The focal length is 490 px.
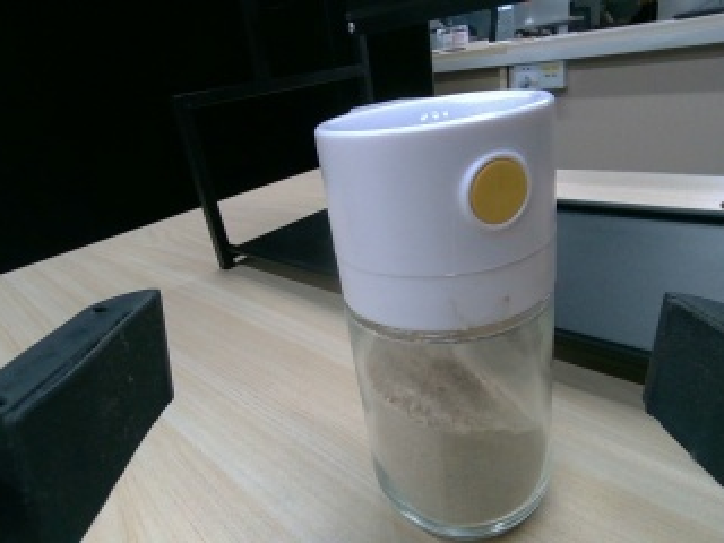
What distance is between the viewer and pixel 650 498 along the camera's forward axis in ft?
0.540

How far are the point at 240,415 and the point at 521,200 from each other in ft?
0.611

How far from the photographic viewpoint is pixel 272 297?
35.7 cm

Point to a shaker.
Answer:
(446, 315)

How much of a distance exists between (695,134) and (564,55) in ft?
1.503

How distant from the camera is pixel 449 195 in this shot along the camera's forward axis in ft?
0.327

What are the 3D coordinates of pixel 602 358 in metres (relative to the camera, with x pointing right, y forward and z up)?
(0.116, 0.237, -0.042)

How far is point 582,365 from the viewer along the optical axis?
23.6 centimetres

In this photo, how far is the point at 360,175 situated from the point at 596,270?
247mm

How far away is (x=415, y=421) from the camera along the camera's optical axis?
0.133 metres

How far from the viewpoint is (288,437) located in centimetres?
22.1

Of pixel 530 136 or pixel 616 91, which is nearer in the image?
pixel 530 136

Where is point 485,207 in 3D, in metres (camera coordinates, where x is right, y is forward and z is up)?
(0.025, 0.100, 0.013)

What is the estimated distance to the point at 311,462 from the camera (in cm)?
20.4

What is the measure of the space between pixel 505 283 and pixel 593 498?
0.107m

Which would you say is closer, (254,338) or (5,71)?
(254,338)

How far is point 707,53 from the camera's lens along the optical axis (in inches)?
52.61

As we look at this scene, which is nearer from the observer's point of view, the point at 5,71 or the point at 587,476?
the point at 587,476
